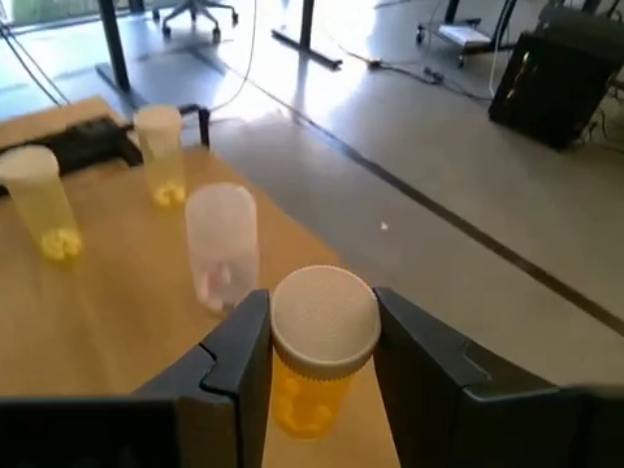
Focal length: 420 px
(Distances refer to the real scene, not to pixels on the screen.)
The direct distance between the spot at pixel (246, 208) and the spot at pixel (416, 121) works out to 246 cm.
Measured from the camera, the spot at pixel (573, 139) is 239 cm away.
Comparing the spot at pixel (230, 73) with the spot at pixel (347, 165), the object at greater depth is the spot at pixel (230, 73).
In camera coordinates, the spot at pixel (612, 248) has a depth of 182 cm.
